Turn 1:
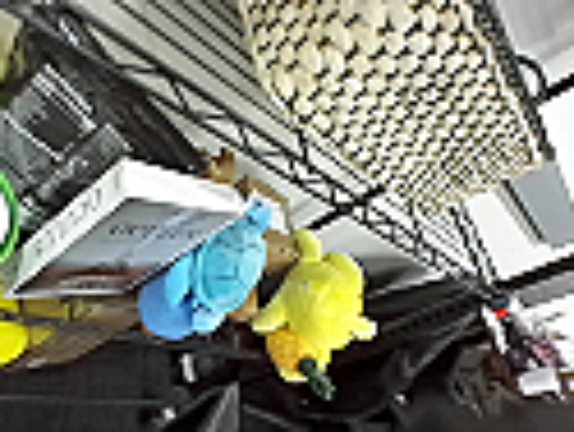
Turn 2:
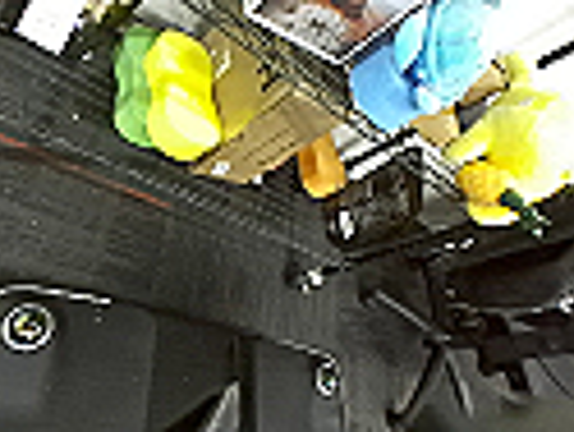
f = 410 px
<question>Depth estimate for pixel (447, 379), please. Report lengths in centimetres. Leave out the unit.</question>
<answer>162.7</answer>
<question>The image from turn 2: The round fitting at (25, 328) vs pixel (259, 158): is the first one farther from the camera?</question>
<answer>nope</answer>
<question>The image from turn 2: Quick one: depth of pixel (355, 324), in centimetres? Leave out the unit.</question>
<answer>135.9</answer>
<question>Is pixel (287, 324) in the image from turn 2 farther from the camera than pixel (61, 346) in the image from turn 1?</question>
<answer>yep</answer>
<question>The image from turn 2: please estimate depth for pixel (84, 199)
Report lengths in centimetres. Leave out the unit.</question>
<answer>88.1</answer>
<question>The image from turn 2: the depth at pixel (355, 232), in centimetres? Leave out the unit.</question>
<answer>102.1</answer>
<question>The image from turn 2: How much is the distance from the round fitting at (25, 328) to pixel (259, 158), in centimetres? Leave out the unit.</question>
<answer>48.2</answer>
